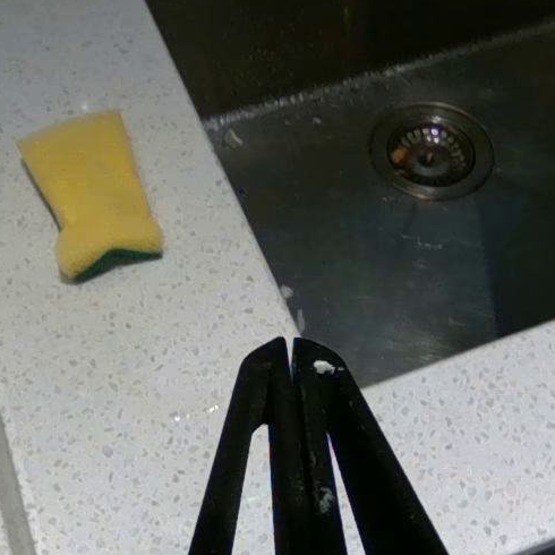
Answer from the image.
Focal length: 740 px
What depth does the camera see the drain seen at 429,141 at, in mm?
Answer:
718 mm, roughly.
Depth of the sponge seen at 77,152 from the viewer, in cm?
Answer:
40.2 cm.
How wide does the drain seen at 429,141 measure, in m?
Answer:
The drain seen at 429,141: about 0.118 m.
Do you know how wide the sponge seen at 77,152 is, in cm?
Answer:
Maybe 4.9 cm.
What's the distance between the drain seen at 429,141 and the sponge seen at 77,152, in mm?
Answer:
Around 437 mm, point to point.
